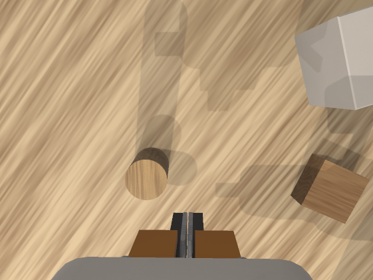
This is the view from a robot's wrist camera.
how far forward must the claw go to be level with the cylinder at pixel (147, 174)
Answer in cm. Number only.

5.9

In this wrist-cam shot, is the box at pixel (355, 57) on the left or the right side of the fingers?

right

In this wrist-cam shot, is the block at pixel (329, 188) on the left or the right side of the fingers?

right

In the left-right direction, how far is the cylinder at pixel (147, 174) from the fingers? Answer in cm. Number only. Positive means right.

-2.8

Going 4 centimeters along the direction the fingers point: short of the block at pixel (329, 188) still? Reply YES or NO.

YES.

